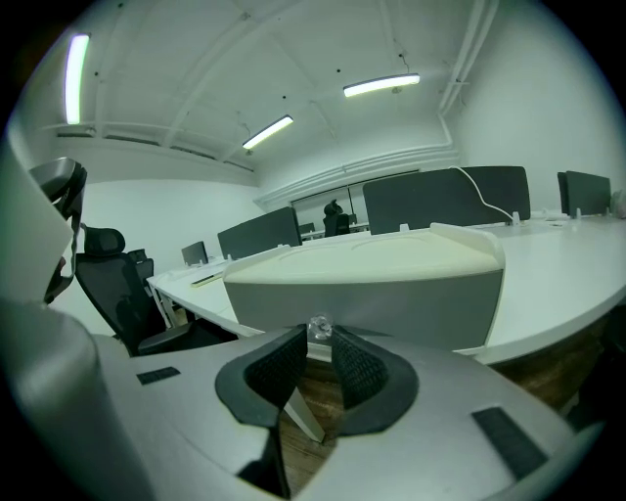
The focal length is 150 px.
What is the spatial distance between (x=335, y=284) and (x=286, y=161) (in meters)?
4.461

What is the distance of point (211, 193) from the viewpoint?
9.294 ft

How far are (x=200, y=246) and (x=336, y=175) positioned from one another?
130.08 inches

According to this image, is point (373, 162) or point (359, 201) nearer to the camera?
point (373, 162)

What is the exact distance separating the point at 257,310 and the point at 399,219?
58.3cm

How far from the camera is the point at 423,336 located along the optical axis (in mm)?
81

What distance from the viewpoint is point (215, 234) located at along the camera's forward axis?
2.862m

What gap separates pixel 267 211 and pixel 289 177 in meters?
1.357

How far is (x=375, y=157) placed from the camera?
275.5 centimetres

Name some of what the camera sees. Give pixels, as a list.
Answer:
- small clear knob (320,326)

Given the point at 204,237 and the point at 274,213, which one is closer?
the point at 274,213

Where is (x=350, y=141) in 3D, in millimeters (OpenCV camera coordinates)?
(817, -2597, 2992)

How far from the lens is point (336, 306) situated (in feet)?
0.335

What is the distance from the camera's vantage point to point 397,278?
84 millimetres

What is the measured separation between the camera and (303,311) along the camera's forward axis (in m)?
0.112

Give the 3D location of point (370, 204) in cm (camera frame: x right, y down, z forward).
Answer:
(22.0, -18.2, 56.6)

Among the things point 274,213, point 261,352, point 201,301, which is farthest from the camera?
point 274,213

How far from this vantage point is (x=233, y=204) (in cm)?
336.6
